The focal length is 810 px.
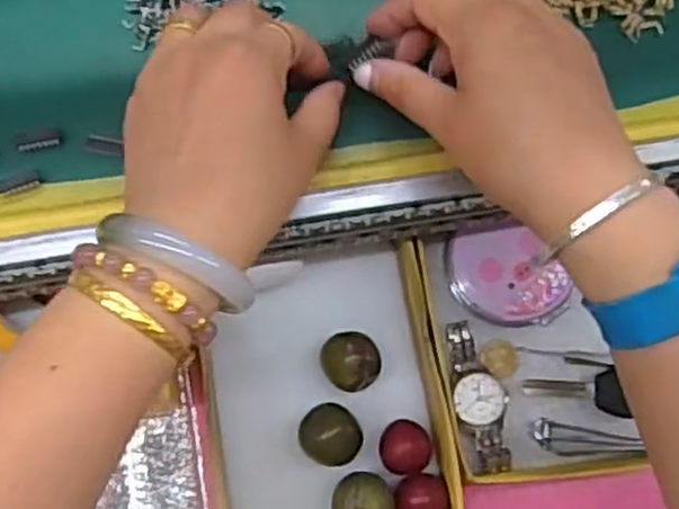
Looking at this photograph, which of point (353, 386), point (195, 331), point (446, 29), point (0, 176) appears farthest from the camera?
point (353, 386)

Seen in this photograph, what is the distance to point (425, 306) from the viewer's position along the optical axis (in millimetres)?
419

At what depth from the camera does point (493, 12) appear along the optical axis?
11.86 inches

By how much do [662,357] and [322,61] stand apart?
0.180 metres

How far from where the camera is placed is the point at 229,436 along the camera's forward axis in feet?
1.366

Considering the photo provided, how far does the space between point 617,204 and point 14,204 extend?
245 mm

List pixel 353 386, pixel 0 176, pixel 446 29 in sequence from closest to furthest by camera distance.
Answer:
1. pixel 446 29
2. pixel 0 176
3. pixel 353 386

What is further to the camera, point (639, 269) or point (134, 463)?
point (134, 463)

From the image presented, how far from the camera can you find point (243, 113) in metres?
0.289

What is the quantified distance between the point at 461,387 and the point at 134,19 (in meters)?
0.243

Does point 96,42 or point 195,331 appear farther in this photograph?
point 96,42

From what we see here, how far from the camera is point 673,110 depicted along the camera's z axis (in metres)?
0.388

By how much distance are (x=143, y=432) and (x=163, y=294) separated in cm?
18.2

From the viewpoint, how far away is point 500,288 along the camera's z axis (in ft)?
1.419

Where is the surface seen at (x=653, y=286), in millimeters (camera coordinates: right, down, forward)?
(109, 11, 284)

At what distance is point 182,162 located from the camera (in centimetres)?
28.9

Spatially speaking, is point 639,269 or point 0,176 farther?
point 0,176

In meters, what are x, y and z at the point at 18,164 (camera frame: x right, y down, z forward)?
(-0.140, -0.039, 0.347)

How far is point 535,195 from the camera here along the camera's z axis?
0.300 metres

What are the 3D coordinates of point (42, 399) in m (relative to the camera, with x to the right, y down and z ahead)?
(-0.095, 0.046, 0.256)

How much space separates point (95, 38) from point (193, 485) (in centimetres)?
23.2

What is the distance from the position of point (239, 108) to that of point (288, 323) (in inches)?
6.65

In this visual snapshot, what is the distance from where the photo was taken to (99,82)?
36.4 cm
